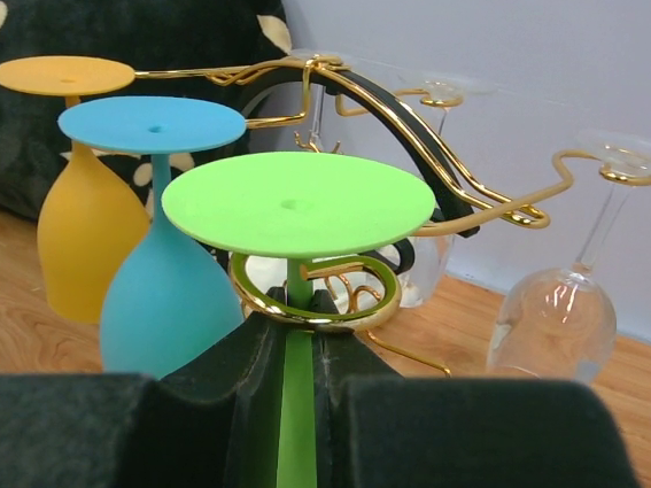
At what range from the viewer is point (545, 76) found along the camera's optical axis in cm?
48.5

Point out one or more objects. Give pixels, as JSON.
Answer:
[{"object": "blue glass", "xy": [168, 302]}, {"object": "wine glass rack", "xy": [382, 106]}, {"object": "green wine glass", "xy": [296, 204]}]

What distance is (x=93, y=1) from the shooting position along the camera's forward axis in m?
0.447

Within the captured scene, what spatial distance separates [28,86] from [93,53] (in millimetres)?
237

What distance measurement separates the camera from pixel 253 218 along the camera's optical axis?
108mm

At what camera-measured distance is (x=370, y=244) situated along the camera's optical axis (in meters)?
0.101

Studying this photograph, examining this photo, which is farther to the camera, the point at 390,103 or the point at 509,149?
the point at 509,149

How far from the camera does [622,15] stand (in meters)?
0.435

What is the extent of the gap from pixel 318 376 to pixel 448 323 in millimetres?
465

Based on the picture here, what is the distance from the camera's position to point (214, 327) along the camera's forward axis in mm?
214

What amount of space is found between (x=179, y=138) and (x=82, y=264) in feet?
0.477

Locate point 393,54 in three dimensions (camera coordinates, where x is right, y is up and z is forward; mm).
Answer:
(82, 230, 541)

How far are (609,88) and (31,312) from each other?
64.2cm

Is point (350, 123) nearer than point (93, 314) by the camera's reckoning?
No

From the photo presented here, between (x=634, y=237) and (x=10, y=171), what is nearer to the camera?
(x=10, y=171)

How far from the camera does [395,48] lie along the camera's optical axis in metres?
0.537

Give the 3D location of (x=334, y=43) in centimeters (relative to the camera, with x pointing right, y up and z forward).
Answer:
(1.2, 25.4, 56.2)

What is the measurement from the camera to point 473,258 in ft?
2.032
